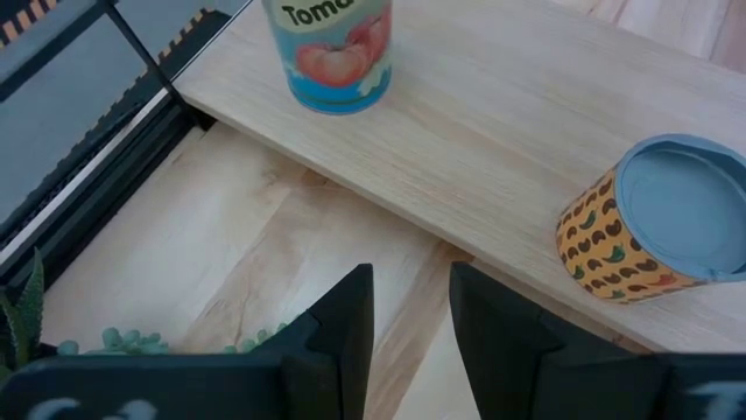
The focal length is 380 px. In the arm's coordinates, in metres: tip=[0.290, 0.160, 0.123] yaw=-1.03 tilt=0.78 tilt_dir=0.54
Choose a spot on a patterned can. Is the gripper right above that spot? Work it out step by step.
Patterned can: pixel (651, 231)
Where the gripper would land: (393, 335)
Error right in the picture ~ 0.102 m
Error up in the picture ~ 0.028 m
Picture right, in the arm's axes = (cos(yaw), sin(yaw)) = (cos(-1.03), sin(-1.03)) = (0.515, -0.857)
Picture up, in the arm's axes = (-sin(yaw), cos(yaw)) = (0.857, 0.515)
Move = error right * picture right + error up * picture up = 0.102 * (0.515, -0.857) + 0.028 * (0.857, 0.515) = (0.077, -0.073) m
Target = tip + move = (0.290, 0.160) + (0.077, -0.073) = (0.367, 0.087) m
Length of the move = sqrt(0.077**2 + (-0.073)**2) = 0.106 m
Lined up (within 0.02 m)? 0.106 >= 0.02, so no
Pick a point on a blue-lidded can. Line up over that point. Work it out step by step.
Blue-lidded can: pixel (332, 33)
Where the gripper would land: (393, 335)
Error right in the picture ~ -0.032 m
Error up in the picture ~ 0.126 m
Picture right, in the arm's axes = (cos(yaw), sin(yaw)) = (cos(-1.03), sin(-1.03)) = (0.515, -0.857)
Picture up, in the arm's axes = (-sin(yaw), cos(yaw)) = (0.857, 0.515)
Move = error right * picture right + error up * picture up = -0.032 * (0.515, -0.857) + 0.126 * (0.857, 0.515) = (0.092, 0.092) m
Target = tip + move = (0.290, 0.160) + (0.092, 0.092) = (0.382, 0.252) m
Length of the move = sqrt(0.092**2 + 0.092**2) = 0.130 m
Lined up to begin with (within 0.02 m)? 0.130 >= 0.02, so no
